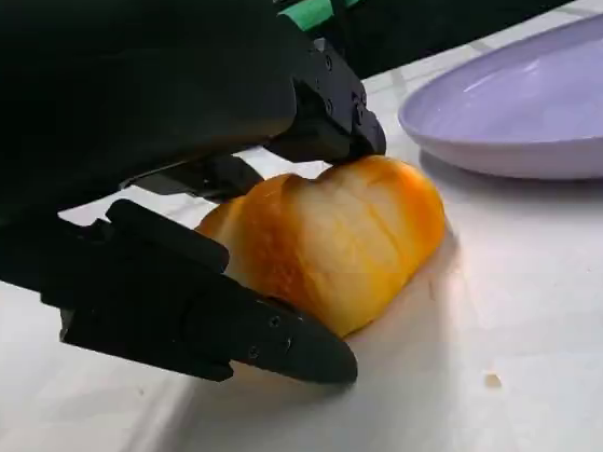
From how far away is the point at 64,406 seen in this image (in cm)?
16.3

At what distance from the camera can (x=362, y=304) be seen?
0.13 m

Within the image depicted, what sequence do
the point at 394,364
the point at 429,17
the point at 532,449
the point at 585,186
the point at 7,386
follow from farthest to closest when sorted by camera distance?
the point at 429,17, the point at 7,386, the point at 585,186, the point at 394,364, the point at 532,449

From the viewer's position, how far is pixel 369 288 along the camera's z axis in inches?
5.11

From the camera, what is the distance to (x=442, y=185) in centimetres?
20.4

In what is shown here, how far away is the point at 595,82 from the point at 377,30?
541 millimetres

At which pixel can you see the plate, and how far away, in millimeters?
(535, 99), 249 millimeters

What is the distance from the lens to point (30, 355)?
210 millimetres

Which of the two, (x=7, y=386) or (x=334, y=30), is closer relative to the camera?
(x=7, y=386)

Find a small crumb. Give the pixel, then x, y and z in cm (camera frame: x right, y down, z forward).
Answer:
(491, 381), at (4.8, 4.0, 10.6)

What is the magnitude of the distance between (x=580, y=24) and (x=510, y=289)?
231mm

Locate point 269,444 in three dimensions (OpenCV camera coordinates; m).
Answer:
(-0.009, 0.060, 0.114)

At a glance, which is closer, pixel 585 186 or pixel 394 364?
pixel 394 364

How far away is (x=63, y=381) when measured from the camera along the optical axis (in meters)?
0.18

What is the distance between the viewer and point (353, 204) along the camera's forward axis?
0.430ft

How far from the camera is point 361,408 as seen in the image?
4.45 inches

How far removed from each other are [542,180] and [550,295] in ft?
0.23

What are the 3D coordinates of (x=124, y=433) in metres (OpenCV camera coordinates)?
(-0.059, 0.069, 0.138)

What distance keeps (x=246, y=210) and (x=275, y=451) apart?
0.227ft
